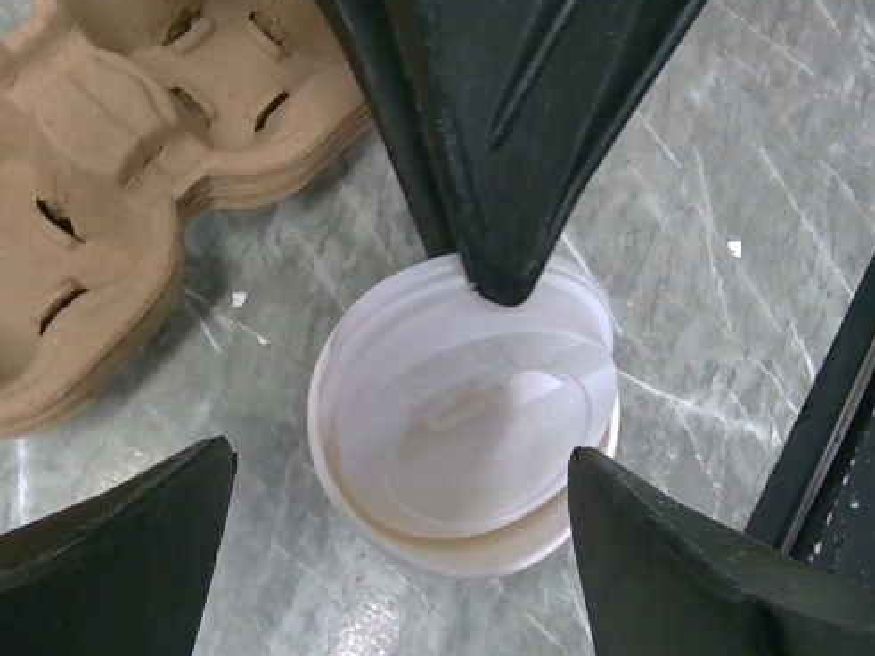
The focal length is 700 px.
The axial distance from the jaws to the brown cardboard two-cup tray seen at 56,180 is 113 mm.
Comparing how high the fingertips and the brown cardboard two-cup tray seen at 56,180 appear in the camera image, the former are lower.
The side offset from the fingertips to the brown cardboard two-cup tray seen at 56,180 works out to 117 mm left.
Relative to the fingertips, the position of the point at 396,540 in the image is lower.
